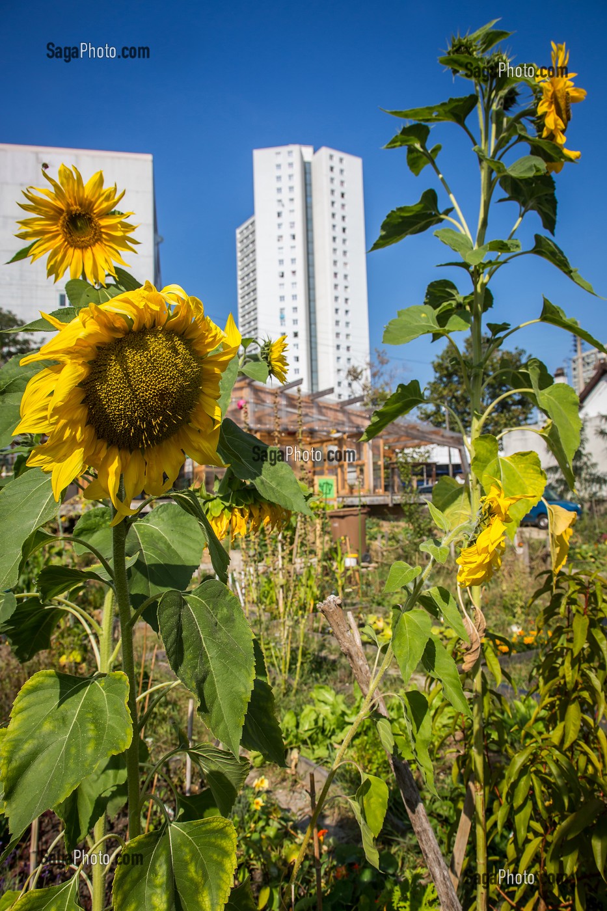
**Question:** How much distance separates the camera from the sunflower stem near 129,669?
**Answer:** 1064 mm

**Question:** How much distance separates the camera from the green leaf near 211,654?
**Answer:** 930 mm

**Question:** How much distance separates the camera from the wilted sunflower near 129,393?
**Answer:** 900 mm

